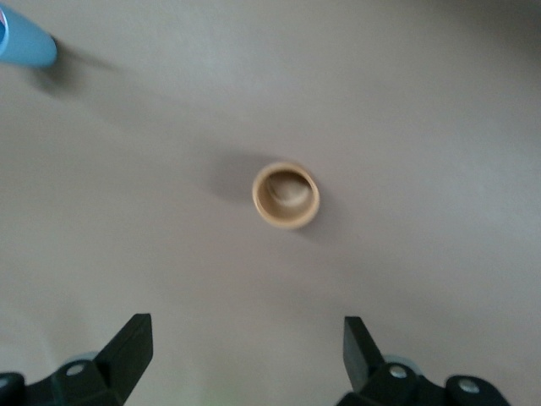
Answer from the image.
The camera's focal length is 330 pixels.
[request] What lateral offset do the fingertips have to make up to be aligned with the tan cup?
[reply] 3.3 cm to the right
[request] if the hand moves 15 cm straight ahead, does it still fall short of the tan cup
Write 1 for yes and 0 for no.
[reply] 1
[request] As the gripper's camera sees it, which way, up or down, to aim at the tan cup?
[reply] Up
